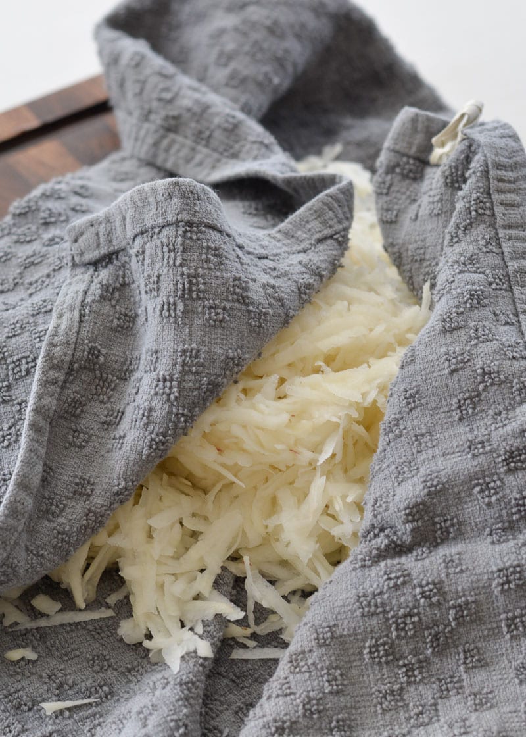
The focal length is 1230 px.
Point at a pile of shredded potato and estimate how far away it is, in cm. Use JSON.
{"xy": [263, 465], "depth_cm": 49.6}
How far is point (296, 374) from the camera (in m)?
0.511
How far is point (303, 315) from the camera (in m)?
0.519
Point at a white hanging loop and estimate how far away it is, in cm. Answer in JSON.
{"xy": [454, 131], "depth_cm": 55.2}
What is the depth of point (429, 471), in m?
0.461
